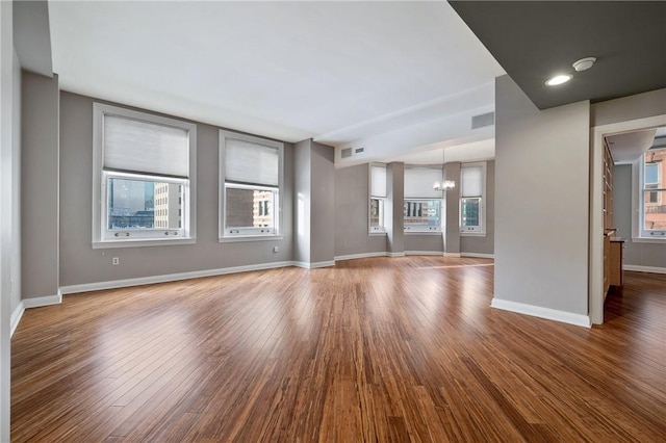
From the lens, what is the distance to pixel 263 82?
392 cm

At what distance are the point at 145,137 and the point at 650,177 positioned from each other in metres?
10.5

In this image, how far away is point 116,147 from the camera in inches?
186

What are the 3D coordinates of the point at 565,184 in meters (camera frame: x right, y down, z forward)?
(2.58, -0.41, 3.26)

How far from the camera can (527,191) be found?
3508mm

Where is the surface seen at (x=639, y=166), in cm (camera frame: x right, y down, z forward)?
(698, -124, 669)

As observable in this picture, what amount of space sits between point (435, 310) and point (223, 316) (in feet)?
8.39

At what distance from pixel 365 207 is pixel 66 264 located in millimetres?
6876

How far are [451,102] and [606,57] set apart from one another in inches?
84.7

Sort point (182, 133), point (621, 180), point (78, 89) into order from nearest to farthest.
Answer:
1. point (78, 89)
2. point (182, 133)
3. point (621, 180)

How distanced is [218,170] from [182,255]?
178 cm

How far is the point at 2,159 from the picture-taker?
45.4 inches

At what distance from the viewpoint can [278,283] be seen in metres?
5.21

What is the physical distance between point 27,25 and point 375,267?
6528 millimetres

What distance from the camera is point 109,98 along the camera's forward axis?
4.54 metres

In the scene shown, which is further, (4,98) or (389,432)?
(389,432)

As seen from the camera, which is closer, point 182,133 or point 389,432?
point 389,432

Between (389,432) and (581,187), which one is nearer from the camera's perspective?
(389,432)

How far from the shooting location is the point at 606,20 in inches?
74.1

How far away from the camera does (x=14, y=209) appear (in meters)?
3.20

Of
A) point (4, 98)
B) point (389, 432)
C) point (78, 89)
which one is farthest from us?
point (78, 89)

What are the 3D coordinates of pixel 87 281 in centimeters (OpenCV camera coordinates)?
(-371, 91, 445)

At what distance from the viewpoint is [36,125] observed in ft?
12.0
